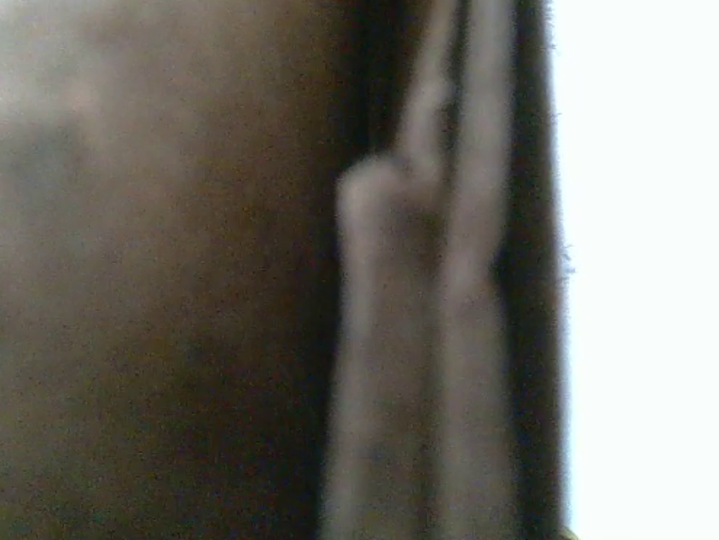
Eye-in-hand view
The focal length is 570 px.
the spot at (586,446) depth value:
168 mm
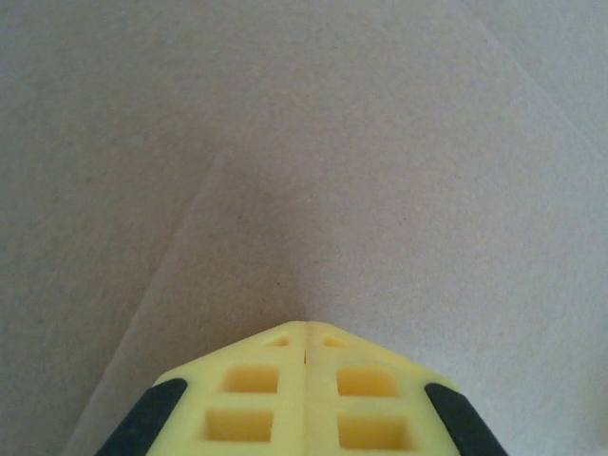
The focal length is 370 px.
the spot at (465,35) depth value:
101 mm
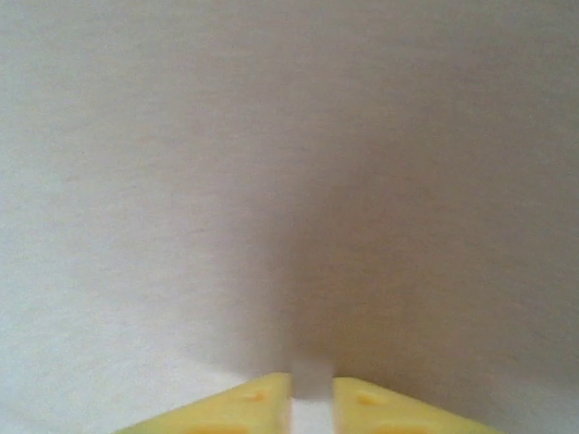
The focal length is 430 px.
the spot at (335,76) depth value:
70 mm
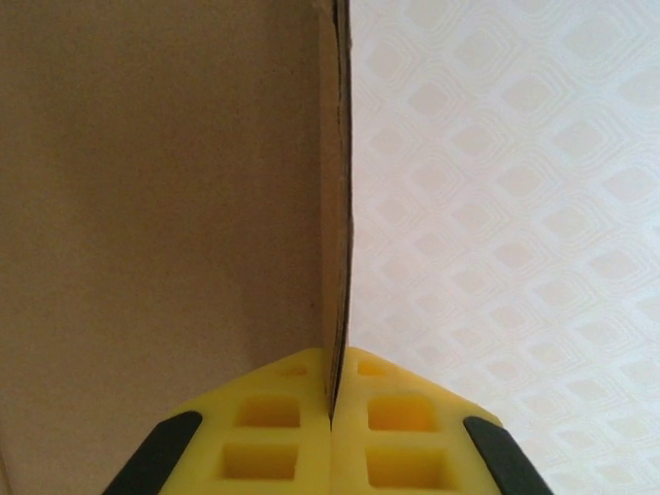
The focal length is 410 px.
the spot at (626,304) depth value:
315 mm
